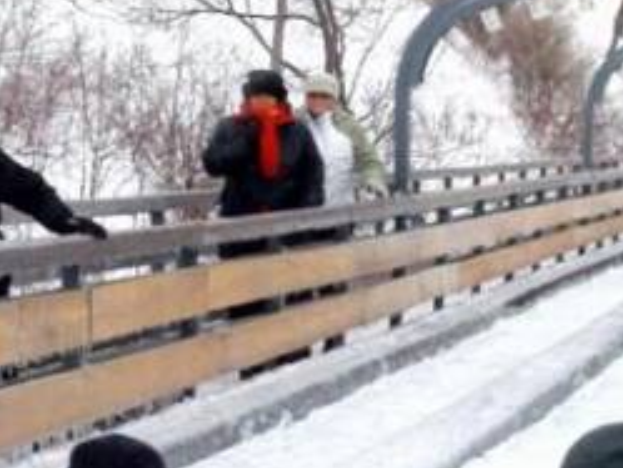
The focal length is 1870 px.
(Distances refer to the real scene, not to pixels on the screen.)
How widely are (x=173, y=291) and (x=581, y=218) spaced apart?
522 inches

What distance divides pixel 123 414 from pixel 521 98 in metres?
35.2

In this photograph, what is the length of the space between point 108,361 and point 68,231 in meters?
0.67

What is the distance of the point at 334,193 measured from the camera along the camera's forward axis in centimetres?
1124

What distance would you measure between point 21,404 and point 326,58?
25.8 metres

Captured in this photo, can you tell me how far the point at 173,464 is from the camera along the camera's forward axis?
7664mm

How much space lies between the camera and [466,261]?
15125 millimetres

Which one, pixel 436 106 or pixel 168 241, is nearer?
pixel 168 241

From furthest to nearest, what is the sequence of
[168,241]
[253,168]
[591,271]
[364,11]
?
[364,11] → [591,271] → [253,168] → [168,241]

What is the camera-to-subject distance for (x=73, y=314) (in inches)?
299

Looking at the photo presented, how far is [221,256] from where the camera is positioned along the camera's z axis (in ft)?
33.3

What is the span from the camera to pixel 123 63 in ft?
78.8

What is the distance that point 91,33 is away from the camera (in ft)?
95.4

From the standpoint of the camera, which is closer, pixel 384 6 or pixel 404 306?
pixel 404 306

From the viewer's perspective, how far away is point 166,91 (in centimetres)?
2414

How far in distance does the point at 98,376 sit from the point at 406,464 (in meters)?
1.34

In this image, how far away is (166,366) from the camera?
27.9 feet

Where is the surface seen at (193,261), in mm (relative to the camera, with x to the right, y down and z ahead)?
(-572, 134, 9072)

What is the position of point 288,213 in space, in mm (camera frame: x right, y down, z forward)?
(-124, -108, 10182)

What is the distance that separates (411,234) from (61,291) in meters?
5.90

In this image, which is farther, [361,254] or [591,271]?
[591,271]

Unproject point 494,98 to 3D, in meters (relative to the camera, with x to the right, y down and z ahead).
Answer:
(4.33, -3.20, 44.80)

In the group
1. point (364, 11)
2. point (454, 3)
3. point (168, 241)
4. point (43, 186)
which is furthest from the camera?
point (364, 11)
